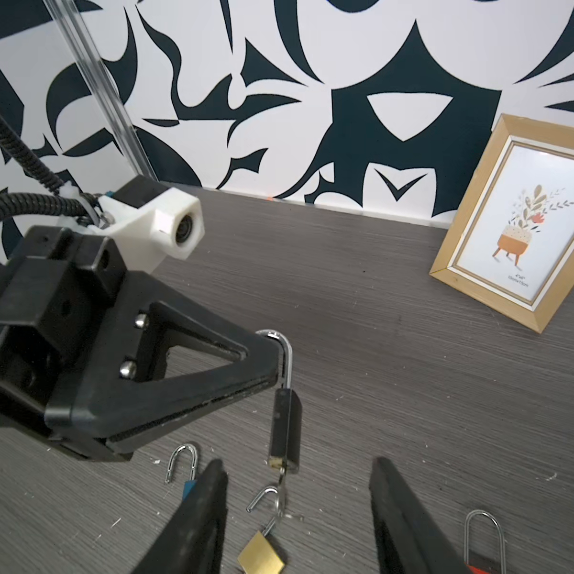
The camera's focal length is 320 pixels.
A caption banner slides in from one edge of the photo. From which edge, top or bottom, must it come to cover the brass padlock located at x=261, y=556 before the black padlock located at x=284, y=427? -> Bottom.
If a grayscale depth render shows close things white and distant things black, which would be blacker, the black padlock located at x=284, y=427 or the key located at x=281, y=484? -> The key.
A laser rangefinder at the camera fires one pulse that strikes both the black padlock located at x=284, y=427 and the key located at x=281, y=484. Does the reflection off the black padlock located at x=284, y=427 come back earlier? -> Yes.
